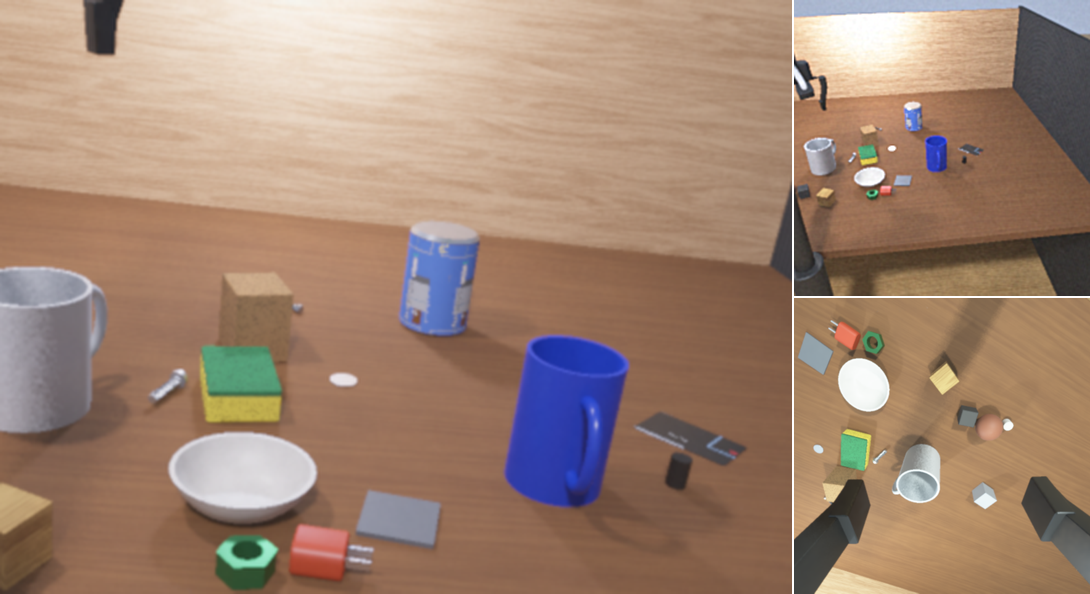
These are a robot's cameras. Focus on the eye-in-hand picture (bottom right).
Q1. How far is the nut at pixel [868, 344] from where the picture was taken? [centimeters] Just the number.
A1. 32.8

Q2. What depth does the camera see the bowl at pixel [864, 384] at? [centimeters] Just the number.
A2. 37.1

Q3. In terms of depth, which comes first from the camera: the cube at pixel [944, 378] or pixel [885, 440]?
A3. cube at pixel [944, 378]

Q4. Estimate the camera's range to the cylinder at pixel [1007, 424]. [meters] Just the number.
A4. 0.399

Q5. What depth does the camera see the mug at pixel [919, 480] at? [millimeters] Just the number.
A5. 459

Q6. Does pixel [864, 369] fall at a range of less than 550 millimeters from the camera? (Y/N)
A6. Y

